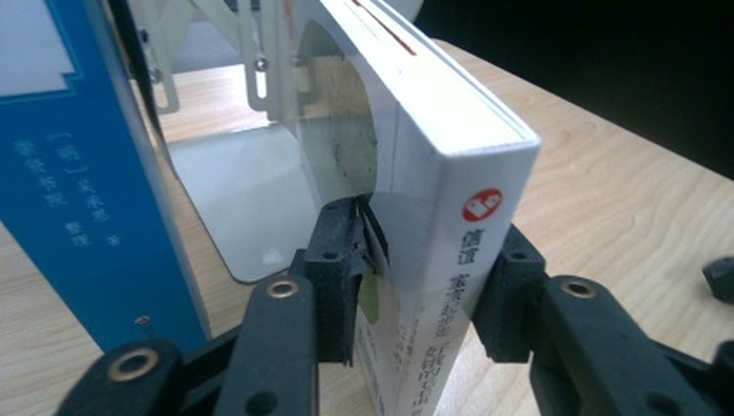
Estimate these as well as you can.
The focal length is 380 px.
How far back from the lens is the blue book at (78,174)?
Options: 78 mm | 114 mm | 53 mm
78 mm
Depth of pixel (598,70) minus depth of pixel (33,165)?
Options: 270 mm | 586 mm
586 mm
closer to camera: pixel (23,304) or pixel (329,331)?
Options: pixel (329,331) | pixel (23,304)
pixel (329,331)
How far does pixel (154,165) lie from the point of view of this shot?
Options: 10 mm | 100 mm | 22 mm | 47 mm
100 mm
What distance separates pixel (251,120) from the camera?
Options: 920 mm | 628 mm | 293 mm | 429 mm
293 mm
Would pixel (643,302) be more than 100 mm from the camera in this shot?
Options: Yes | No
Yes
